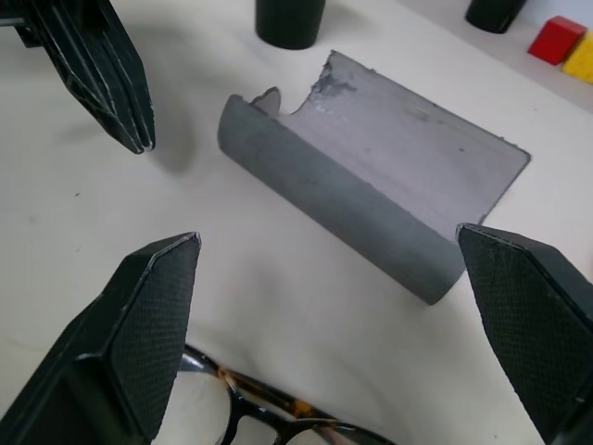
* **the surface at (310,393) depth (from camera):** 14.4cm
* **the surface at (244,432) camera distance:** 13.2cm
* **the surface at (466,247) z distance from camera:** 9.6cm
* **farther object (the surface at (473,259) | the surface at (315,348)):** the surface at (315,348)
